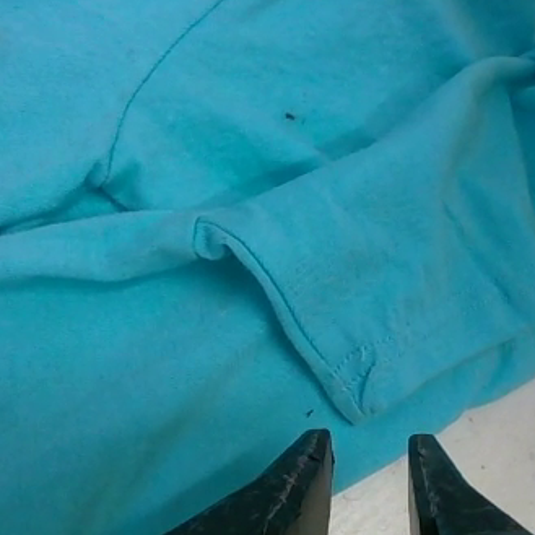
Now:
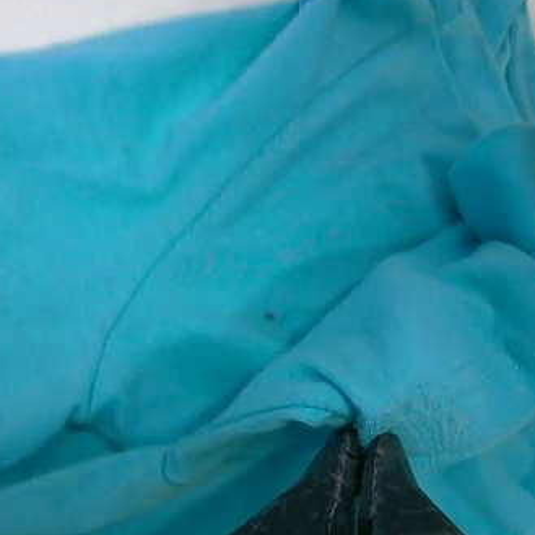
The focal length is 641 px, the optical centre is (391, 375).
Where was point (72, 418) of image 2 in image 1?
[91, 177]
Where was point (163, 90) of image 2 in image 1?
out of view
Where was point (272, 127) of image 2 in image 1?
out of view
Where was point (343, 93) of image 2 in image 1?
out of view
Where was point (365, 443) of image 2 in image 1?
on the gripper
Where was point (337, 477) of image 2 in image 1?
on the gripper
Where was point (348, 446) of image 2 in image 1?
on the gripper
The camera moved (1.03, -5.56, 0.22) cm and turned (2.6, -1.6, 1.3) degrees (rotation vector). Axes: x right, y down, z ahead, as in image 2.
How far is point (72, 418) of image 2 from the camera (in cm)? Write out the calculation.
Match in image 1: (91, 177)
Lens distortion: small
Without the rotation = (91, 177) rotated by (-2.6, 1.6, -1.3) degrees = (112, 217)
Shift in y = 217 - 418 = -201 px
Pixels from centre = 217 - 375 = -158 px
Depth = (focal length * move down - pixels from centre * move ahead) / shift = (641 * (-5.56) - (-158) * 0.22) / (-201) = (-3563.96 - (-34.76)) / (-201) = -3529.2 / (-201) = 17.6 cm
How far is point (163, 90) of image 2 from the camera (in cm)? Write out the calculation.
Match in image 1: out of view, so can't triangulate
Depth by eye ≈ 19.2 cm
